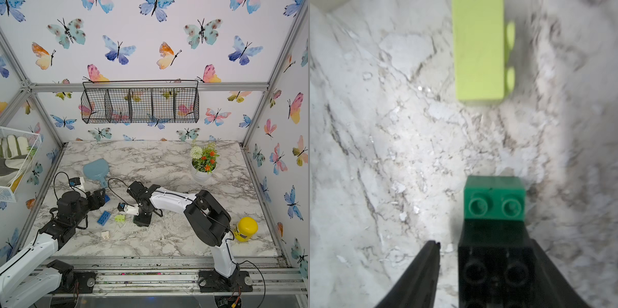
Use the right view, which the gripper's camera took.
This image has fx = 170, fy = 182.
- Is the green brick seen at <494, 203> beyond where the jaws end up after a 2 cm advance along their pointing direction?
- no
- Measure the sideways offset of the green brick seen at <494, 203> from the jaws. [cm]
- right: 0.9 cm
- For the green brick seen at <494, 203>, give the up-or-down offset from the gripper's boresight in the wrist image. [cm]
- up: 2.6 cm
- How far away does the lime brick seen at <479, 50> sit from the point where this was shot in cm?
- 6.6 cm
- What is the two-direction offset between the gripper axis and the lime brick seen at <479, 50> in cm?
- right: 0.1 cm / up: 9.1 cm
